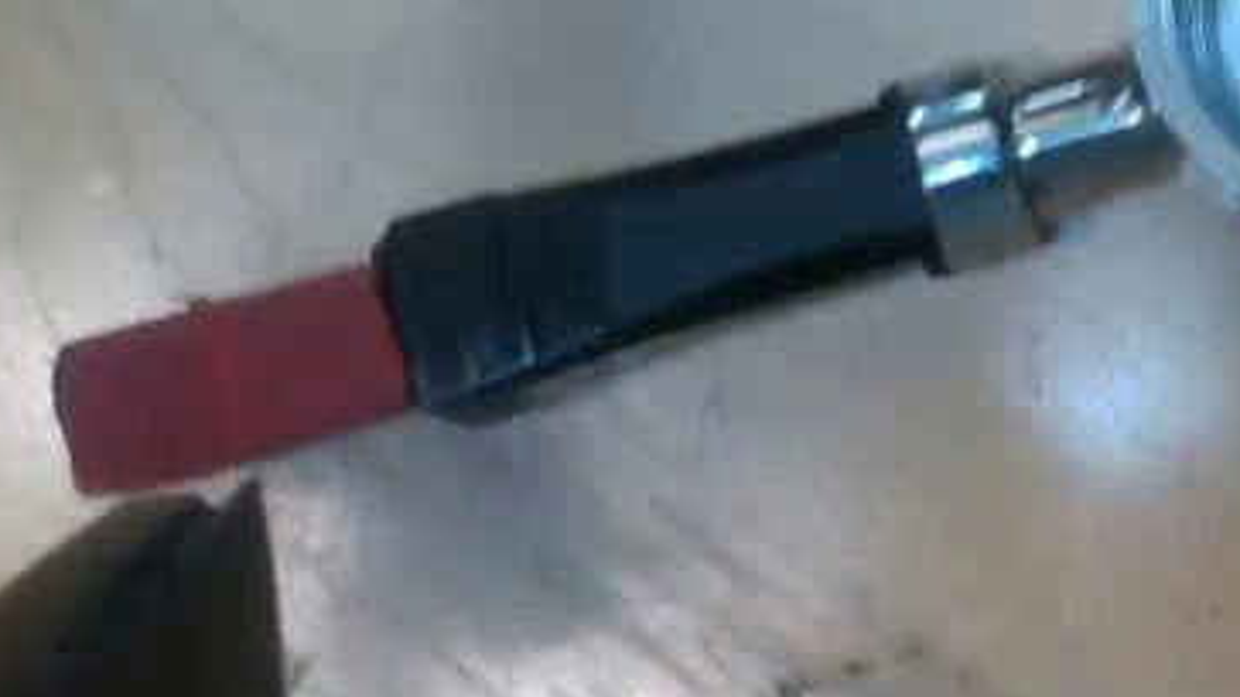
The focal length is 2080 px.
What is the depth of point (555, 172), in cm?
29.4
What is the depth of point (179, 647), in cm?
9.0
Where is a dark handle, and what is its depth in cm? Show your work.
Position in the image: (510, 285)
Opposite edges: (396, 332), (920, 186)
Span in pixels = √((920 - 396)² + (332 - 186)²) = 544 px
True span ≈ 6.9 cm
Depth = focal length × true span / span in pixels = 2080 × 6.9 / 544 = 26.4 cm
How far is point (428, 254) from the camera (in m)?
0.27
